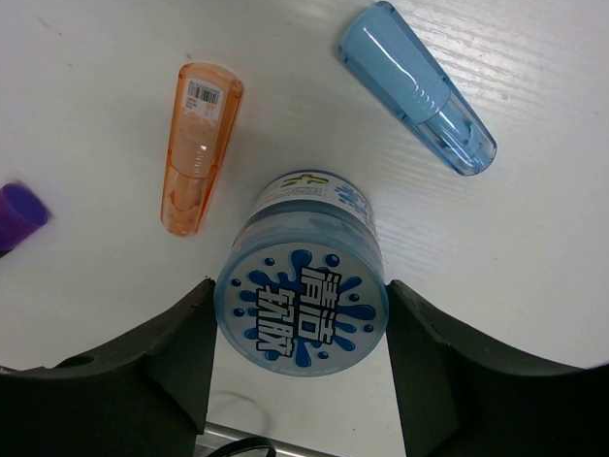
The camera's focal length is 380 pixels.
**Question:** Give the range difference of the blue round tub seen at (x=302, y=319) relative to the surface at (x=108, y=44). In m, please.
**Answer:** -0.029 m

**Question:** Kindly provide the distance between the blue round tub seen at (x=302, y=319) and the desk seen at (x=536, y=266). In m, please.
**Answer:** 0.139 m

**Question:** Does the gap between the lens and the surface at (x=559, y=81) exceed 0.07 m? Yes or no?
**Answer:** yes

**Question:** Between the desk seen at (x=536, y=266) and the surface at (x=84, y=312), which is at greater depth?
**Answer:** the surface at (x=84, y=312)

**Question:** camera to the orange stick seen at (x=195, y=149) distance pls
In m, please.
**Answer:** 0.174 m

